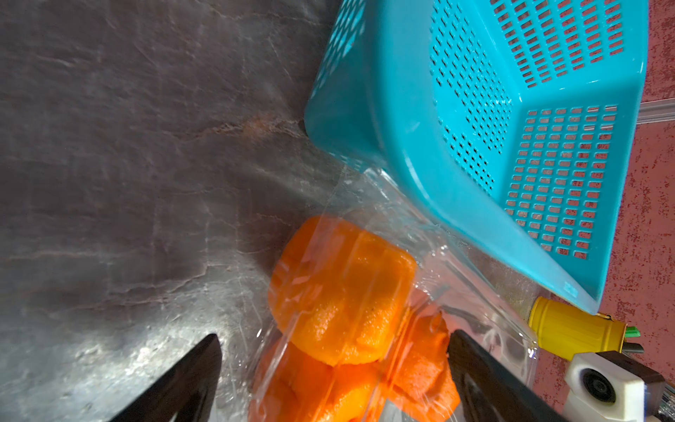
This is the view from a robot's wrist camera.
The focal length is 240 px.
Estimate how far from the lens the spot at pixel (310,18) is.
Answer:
It's roughly 14.0 cm from the lens.
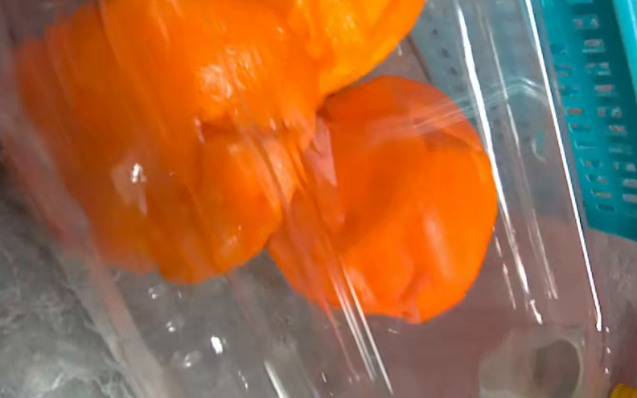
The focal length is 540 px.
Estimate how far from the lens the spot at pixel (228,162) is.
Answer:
It's roughly 11.7 cm from the lens.
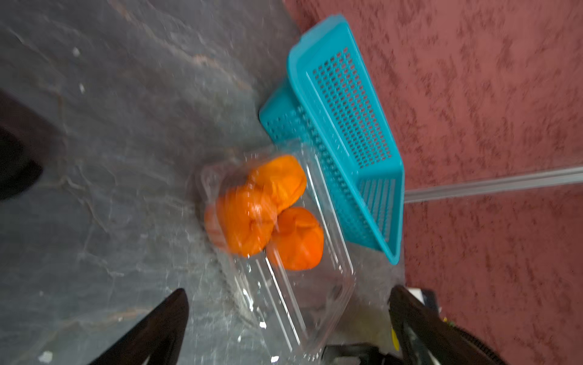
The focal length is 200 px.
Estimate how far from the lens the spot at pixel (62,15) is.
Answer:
It's roughly 16.7 cm from the lens.
